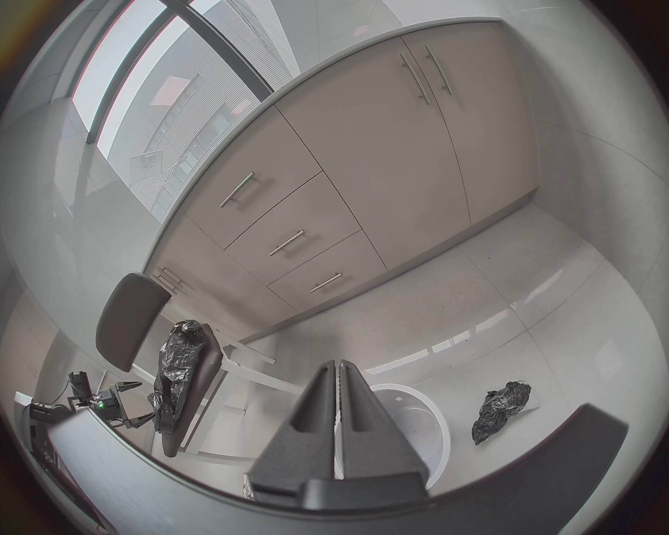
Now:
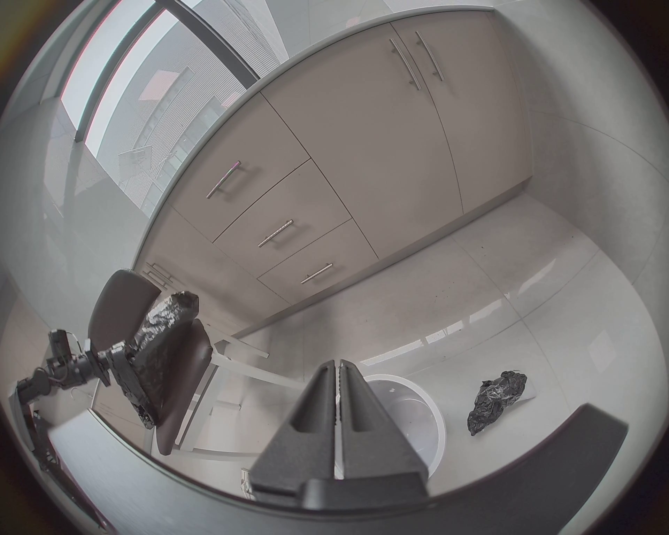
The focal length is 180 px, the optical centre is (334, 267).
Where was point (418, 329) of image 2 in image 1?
[425, 339]
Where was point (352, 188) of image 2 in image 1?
[362, 200]
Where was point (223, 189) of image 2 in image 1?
[237, 199]
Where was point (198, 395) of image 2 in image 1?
[206, 400]
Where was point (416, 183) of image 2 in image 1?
[425, 195]
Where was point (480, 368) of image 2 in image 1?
[486, 378]
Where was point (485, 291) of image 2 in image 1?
[491, 301]
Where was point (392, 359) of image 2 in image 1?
[398, 369]
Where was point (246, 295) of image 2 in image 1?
[255, 302]
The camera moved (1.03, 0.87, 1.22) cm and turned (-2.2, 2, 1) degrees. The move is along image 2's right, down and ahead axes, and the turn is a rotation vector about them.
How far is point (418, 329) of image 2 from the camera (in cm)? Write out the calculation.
Match in image 1: (425, 339)
Lens distortion: too large to triangulate
Depth ≈ 55.2 cm
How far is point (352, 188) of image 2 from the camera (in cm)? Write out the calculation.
Match in image 1: (362, 200)
Lens distortion: small
With the camera's turn undone = (362, 200) rotated by (2.2, -2, -1) degrees = (355, 192)
Parallax in y = 192 - 188 = 4 px, too small to triangulate
Depth ≈ 50.1 cm
